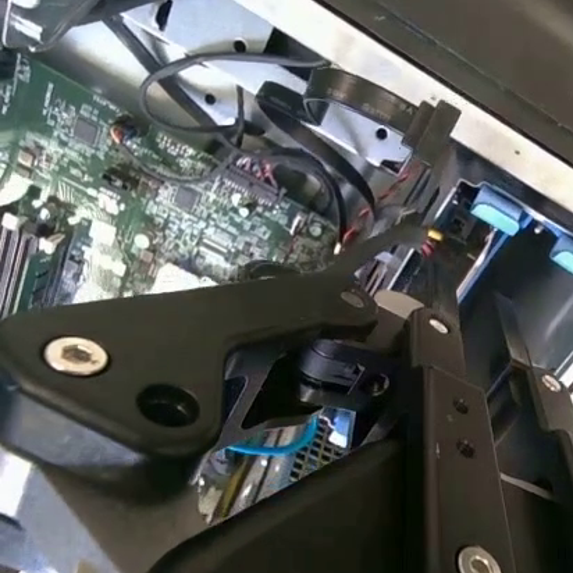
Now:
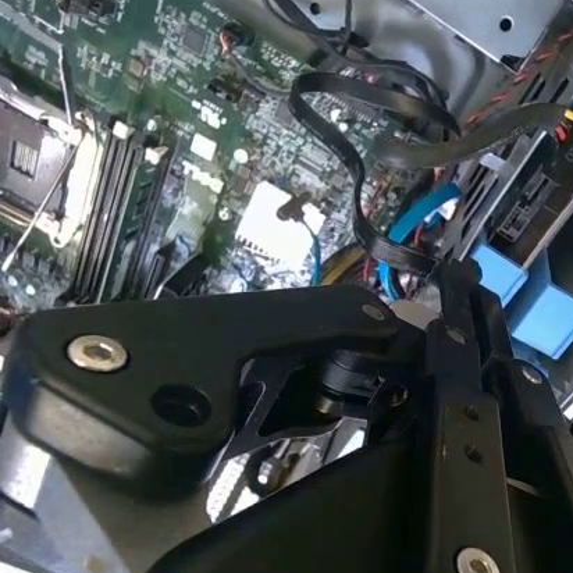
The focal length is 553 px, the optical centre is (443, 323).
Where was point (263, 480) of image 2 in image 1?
hidden
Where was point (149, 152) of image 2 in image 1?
[43, 241]
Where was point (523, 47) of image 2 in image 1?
[401, 153]
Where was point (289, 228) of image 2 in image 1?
hidden
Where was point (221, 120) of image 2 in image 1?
[120, 206]
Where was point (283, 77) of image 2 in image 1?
[180, 164]
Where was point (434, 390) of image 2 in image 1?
on the gripper
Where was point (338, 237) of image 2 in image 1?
hidden
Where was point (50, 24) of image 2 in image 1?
out of view
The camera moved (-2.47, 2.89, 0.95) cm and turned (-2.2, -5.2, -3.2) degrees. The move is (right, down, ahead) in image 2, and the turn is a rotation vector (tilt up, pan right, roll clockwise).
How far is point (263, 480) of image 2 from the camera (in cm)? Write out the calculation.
In image 1: hidden, so can't triangulate
Depth by eye ≈ 41.5 cm
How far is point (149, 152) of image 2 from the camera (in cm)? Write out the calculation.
In image 1: (43, 241)
Lens distortion: small
Without the rotation = (43, 241) rotated by (2.2, 5.2, 3.2) degrees = (118, 205)
Parallax in y = 205 - 152 = 53 px
Pixels from centre = 205 - 323 = -118 px
Depth = (focal length * move down - pixels from centre * move ahead) / parallax = (553 * 2.89 - (-118) * 0.95) / 53 = (1598.17 - (-112.1)) / 53 = 1710.27 / 53 = 32.3 cm
